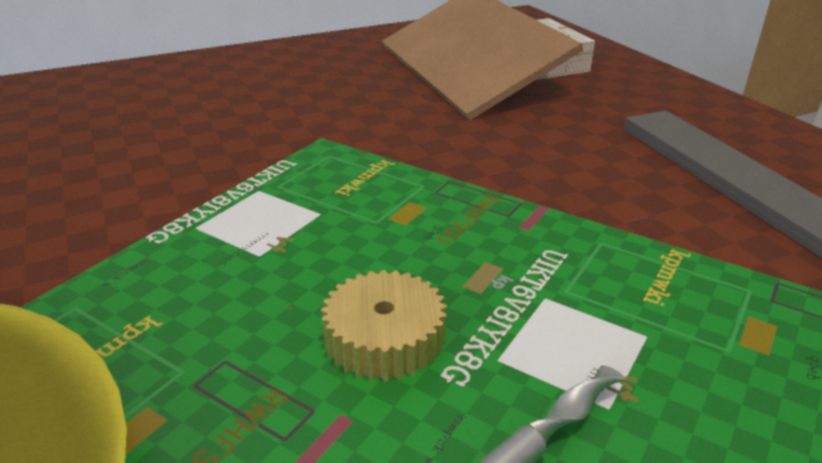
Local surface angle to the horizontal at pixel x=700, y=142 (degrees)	0
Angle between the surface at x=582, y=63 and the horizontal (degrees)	90
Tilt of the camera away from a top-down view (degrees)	57
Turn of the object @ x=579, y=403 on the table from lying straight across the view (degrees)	42
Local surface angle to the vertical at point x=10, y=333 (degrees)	68
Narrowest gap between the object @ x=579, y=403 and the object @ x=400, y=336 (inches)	1.8
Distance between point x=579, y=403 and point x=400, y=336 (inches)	2.7
